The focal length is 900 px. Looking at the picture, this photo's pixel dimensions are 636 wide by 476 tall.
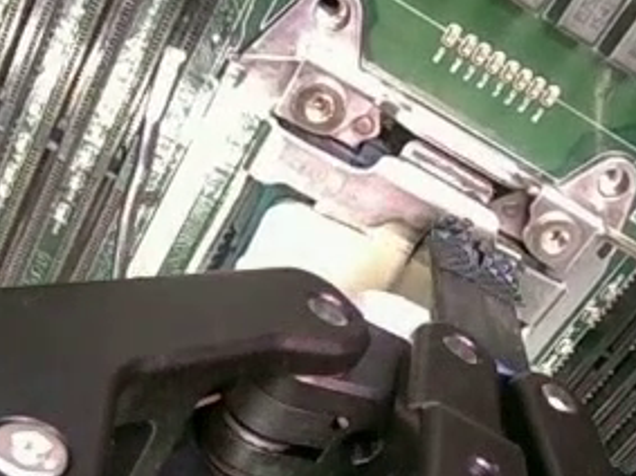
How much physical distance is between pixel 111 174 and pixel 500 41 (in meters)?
0.07

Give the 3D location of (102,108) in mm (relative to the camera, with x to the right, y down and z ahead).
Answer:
(-34, -20, 150)

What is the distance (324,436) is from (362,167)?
0.171 ft

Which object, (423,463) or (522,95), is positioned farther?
(522,95)

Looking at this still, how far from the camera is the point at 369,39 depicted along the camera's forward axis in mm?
145

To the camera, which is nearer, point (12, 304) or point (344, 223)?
point (12, 304)

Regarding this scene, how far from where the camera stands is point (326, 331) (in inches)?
4.26

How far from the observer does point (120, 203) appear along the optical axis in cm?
15.7

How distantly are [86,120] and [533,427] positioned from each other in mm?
88

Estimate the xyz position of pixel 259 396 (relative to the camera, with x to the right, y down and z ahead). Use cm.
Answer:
(-0.7, 1.9, 10.7)

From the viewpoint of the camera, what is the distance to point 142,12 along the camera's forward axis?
143 millimetres

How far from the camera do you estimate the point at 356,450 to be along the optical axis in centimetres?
11.4

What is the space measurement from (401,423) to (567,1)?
71 mm

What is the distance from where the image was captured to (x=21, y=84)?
0.485ft

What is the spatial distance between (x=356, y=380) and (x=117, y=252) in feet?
0.21

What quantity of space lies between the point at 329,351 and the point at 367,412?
0.035 feet

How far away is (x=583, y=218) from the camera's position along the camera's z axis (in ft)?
0.50

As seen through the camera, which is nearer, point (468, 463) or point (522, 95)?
point (468, 463)

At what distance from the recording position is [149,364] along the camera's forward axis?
3.45 inches

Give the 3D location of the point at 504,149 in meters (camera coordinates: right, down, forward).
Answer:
(0.032, -0.015, 0.153)

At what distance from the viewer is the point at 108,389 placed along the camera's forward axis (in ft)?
0.27
